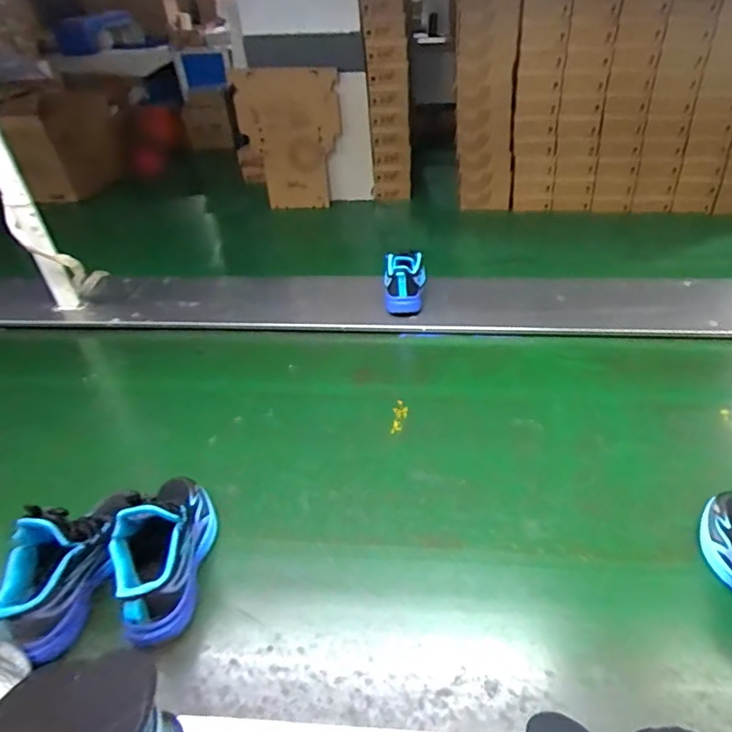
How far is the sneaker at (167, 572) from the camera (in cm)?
72.9
